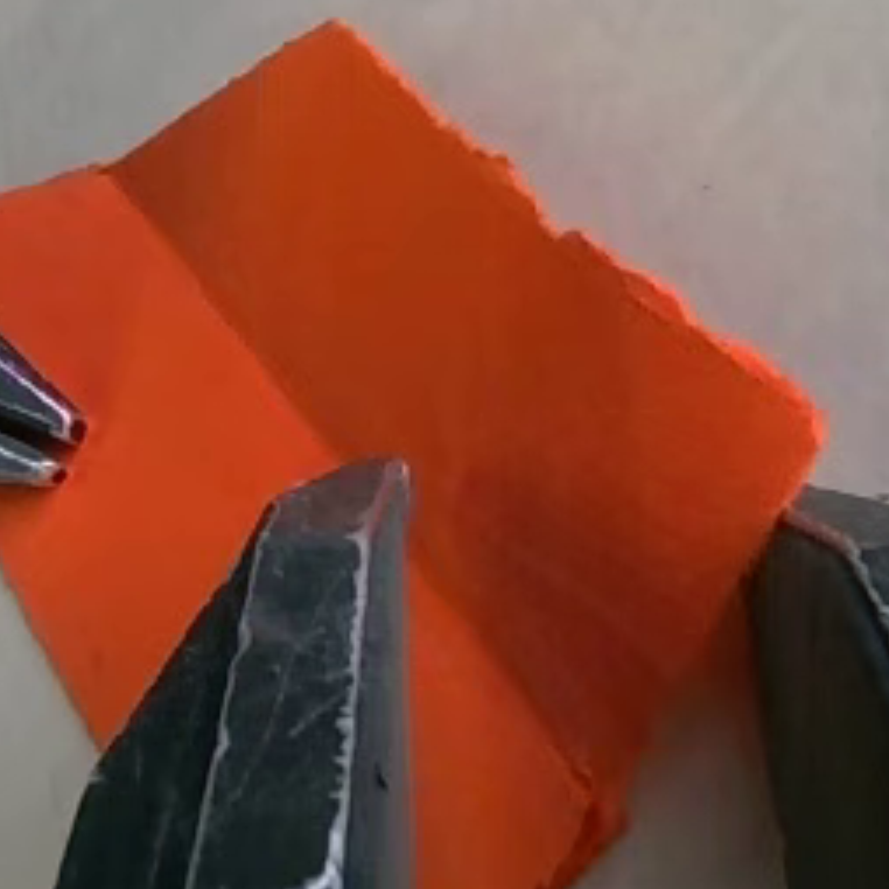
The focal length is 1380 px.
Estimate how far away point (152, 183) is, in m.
0.164
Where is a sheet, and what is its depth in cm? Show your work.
Location: (376, 323)
Endpoints: (85, 718), (540, 213)
Size in pixels = sqrt((540 - 85)**2 + (718 - 213)**2) = 680 px
True size ~ 6.8 cm
Distance = focal length * true size / size in pixels = 1380 * 6.8 / 680 = 13.8 cm
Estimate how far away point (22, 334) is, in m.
0.164
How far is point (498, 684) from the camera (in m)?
0.107
